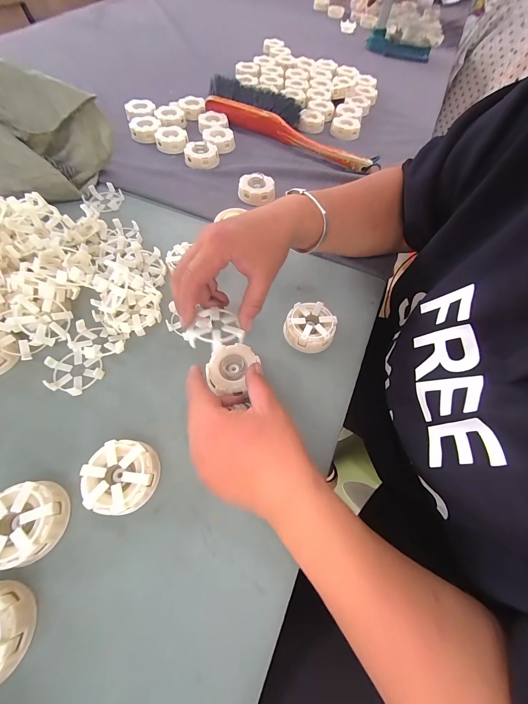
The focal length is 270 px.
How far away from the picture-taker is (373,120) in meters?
0.635

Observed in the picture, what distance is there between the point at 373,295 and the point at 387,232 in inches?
3.25

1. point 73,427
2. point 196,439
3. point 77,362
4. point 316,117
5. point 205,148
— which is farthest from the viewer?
point 316,117

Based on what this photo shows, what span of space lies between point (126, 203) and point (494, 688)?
25.35 inches

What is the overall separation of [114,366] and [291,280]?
0.255 metres

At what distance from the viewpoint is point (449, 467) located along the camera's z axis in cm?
22.1

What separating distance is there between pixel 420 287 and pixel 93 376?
0.406m

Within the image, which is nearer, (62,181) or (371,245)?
(371,245)

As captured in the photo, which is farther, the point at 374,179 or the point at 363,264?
the point at 363,264

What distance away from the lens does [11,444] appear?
267 millimetres

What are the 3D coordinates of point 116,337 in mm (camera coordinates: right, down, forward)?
(-178, -17, 322)

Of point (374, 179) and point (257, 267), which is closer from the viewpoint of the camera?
point (257, 267)

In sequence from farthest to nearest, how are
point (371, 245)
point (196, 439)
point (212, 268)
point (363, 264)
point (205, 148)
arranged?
point (205, 148) → point (363, 264) → point (371, 245) → point (212, 268) → point (196, 439)

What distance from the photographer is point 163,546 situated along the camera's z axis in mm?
236

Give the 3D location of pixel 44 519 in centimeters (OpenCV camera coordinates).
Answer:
(-18.1, 13.9, 22.0)

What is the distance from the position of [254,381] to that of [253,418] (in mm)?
50

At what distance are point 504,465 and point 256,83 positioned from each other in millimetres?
875

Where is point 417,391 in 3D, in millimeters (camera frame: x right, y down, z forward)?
(154, 40, 267)

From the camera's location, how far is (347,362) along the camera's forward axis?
32.9 cm

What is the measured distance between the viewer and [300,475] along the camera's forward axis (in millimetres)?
197

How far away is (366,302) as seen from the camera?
372mm

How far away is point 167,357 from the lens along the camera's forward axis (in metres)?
0.317

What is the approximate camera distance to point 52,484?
24.4 cm
